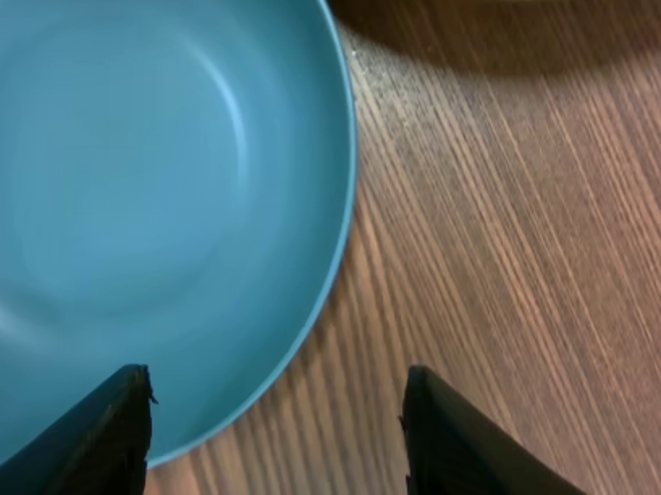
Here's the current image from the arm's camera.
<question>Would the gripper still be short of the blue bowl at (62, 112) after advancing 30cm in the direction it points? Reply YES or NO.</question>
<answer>NO</answer>
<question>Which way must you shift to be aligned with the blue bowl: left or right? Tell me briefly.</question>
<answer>Confirmed: left.</answer>
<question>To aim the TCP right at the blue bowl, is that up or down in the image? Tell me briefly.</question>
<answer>I'd say up.</answer>
